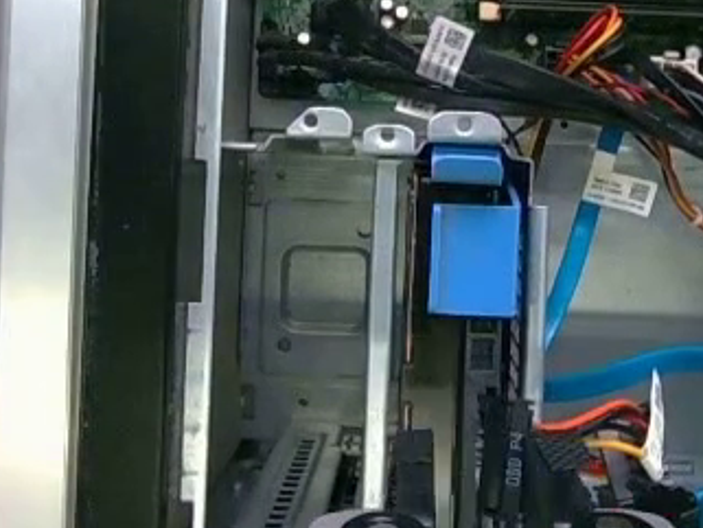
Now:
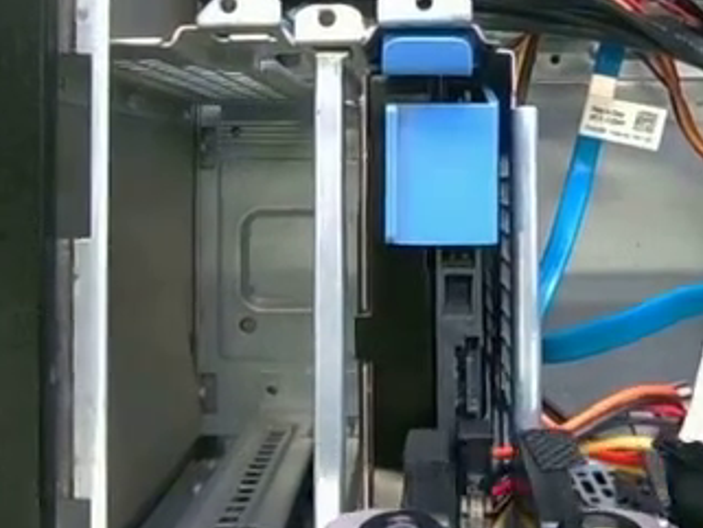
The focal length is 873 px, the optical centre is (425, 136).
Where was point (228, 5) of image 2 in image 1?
[311, 121]
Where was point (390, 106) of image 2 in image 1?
[436, 205]
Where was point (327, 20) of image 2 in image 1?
[387, 136]
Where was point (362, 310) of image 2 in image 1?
[405, 361]
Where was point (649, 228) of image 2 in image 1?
[639, 276]
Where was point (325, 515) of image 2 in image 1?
hidden
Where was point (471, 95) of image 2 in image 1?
[499, 195]
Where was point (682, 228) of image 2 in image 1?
[668, 277]
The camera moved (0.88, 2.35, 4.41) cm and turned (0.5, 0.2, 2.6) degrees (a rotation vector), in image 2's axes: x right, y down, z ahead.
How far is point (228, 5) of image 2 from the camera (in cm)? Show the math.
Same point in image 1: (311, 121)
Lens distortion: small
Without the rotation = (311, 121) rotated by (-0.5, -0.2, -2.6) degrees = (308, 134)
Parallax in y = 134 − 5 = 129 px
Pixels from centre = 134 − 136 = -2 px
Depth = (focal length × move down − pixels from centre × move ahead) / parallax = (873 × 2.35 − (-2) × 4.41) / 129 = (2051.55 − (-8.82)) / 129 = 2060.37 / 129 = 16.0 cm
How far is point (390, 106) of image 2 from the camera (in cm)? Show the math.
Same point in image 1: (436, 205)
Lens distortion: small
Without the rotation = (436, 205) rotated by (-0.5, -0.2, -2.6) degrees = (436, 212)
Parallax in y = 212 − 106 = 106 px
Pixels from centre = 212 − 136 = 76 px
Depth = (focal length × move down − pixels from centre × move ahead) / parallax = (873 × 2.35 − 76 × 4.41) / 106 = (2051.55 − 335.16) / 106 = 1716.39 / 106 = 16.2 cm
